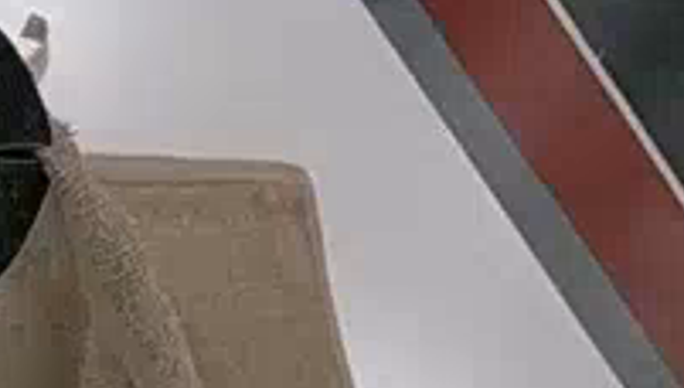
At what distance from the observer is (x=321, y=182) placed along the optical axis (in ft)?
1.44

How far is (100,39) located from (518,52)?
236.5cm

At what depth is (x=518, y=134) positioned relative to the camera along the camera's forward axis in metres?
2.37

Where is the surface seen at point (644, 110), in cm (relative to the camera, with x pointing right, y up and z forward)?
(126.5, 35.4, 315.3)

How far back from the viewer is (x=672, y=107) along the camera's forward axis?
338.7cm

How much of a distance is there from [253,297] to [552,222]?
6.796 feet

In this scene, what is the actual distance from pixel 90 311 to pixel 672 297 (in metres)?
2.73

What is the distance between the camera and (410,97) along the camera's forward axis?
52.8 cm

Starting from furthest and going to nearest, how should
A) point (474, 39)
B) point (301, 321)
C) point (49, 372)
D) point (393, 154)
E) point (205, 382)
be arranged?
point (474, 39), point (393, 154), point (301, 321), point (205, 382), point (49, 372)

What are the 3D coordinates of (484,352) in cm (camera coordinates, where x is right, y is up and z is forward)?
(9.1, -10.1, 48.6)

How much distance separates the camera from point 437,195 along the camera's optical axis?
1.675 feet

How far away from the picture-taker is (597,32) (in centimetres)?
313.4

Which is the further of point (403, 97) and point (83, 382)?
point (403, 97)

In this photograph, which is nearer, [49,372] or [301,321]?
[49,372]

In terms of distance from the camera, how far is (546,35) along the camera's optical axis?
278.4cm

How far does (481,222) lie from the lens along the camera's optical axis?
1.754ft

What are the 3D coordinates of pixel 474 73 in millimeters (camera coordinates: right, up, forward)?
(411, 380, 2319)

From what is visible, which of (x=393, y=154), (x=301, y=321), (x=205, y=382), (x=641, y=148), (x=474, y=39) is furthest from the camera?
(x=641, y=148)

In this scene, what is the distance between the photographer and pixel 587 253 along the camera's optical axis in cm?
240.6

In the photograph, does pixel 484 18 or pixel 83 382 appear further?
pixel 484 18

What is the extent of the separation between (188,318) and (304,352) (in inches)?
2.77

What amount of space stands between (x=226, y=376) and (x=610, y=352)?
2.17 meters

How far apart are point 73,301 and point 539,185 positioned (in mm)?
2171
